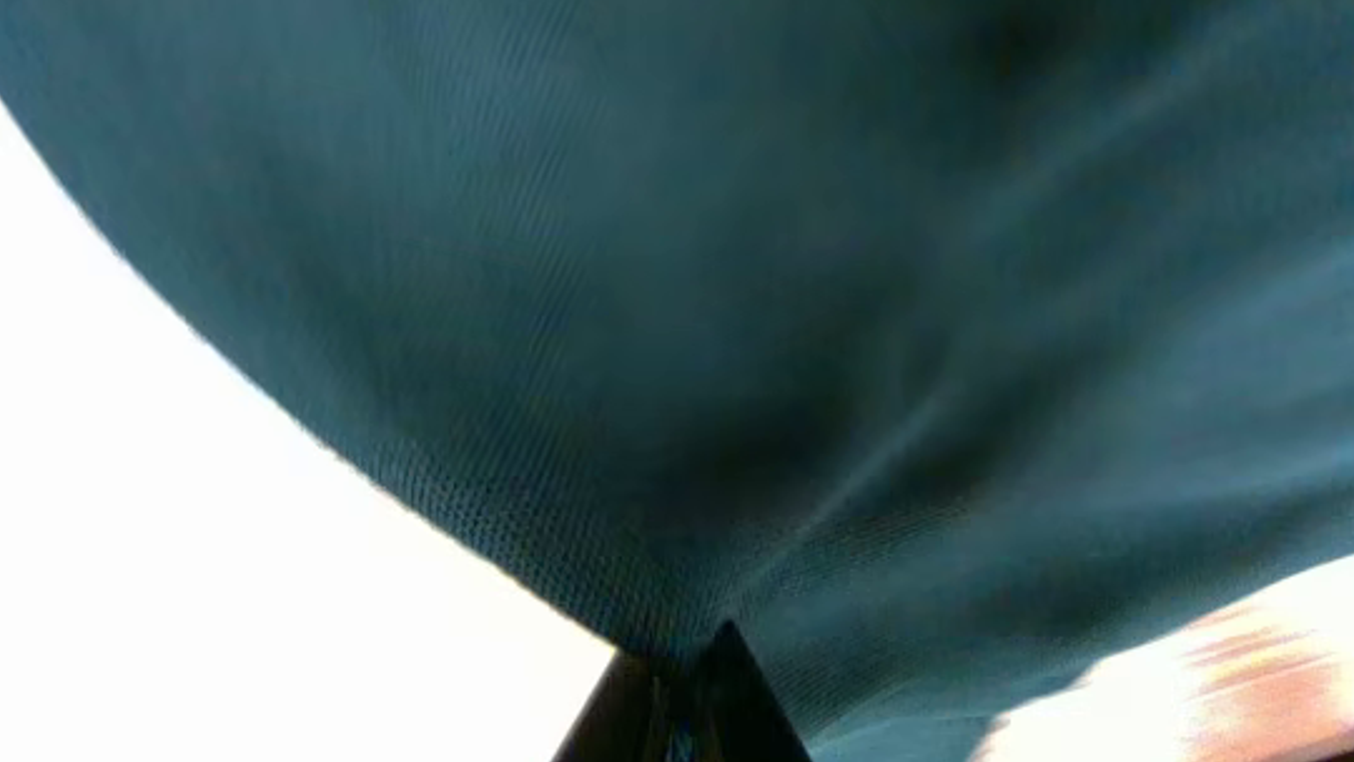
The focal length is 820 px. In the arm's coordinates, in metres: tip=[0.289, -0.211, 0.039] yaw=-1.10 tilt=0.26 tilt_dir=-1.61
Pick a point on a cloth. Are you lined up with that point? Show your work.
Cloth: pixel (866, 269)
Where the gripper would land: (627, 441)
Offset right in the picture ≈ 0.044 m
Offset up in the picture ≈ 0.019 m
Picture right, in the arm's axes = (cos(yaw), sin(yaw)) = (cos(-1.10), sin(-1.10)) = (0.454, -0.891)
Picture up, in the arm's axes = (-sin(yaw), cos(yaw)) = (0.891, 0.454)
Move = offset right × picture right + offset up × picture up = 0.044 × (0.454, -0.891) + 0.019 × (0.891, 0.454) = (0.037, -0.031) m
New position = tip + move = (0.289, -0.211) + (0.037, -0.031) = (0.326, -0.242) m
Distance to move = √(0.037² + (-0.031)²) = 0.048 m
Lined up (within 0.02 m)? 0.048 ≥ 0.02, so no
